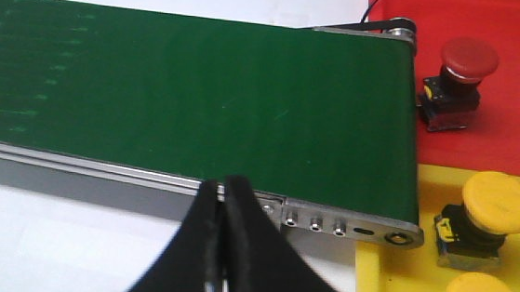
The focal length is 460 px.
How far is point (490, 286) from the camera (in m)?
0.229
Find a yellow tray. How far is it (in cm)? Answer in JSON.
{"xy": [394, 277], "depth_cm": 30.6}
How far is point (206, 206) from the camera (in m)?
0.095
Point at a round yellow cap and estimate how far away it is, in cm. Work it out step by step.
Location: (492, 192)
Endpoints: (491, 171), (491, 232)
Apparent size = 232 - 171 = 61 px
Real size ≈ 3.6 cm
Depth = focal length * real size / apparent size = 460 * 3.6 / 61 = 27.1 cm
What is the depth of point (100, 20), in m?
0.386
